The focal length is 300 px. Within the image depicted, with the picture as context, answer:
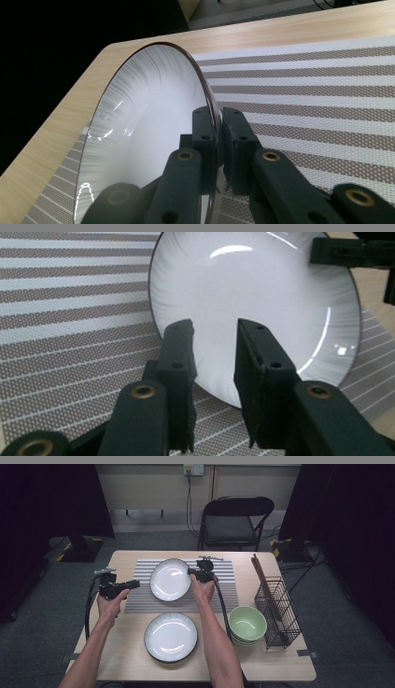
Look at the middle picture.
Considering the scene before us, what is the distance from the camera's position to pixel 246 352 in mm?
91

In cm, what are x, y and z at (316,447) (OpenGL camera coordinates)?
(2.4, -2.1, -6.2)

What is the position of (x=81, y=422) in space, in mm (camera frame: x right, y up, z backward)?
(-69, -46, -176)

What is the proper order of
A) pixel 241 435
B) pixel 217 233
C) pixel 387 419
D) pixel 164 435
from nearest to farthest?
pixel 164 435 → pixel 241 435 → pixel 217 233 → pixel 387 419

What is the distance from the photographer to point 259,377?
0.080 metres

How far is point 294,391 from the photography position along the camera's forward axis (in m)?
0.074

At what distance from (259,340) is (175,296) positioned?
14.4 centimetres

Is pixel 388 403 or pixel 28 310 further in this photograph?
pixel 388 403

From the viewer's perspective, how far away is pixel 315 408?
0.067 meters

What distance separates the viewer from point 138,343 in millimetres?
226

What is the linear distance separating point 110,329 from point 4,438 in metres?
0.097

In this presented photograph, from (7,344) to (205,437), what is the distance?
14.2 centimetres

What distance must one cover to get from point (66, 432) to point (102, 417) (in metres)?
0.022

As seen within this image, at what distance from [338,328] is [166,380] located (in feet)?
0.744

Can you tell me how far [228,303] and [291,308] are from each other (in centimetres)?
6.0

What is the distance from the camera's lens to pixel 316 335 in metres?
0.263

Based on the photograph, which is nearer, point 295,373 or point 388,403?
point 295,373

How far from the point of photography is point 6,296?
0.655ft

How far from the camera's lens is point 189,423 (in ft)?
0.266

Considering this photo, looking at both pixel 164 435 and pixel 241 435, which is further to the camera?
pixel 241 435

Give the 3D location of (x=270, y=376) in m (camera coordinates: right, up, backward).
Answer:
(0.018, -0.008, -0.076)

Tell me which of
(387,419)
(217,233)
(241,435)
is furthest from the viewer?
(387,419)

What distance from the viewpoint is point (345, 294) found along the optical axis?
26.2 centimetres
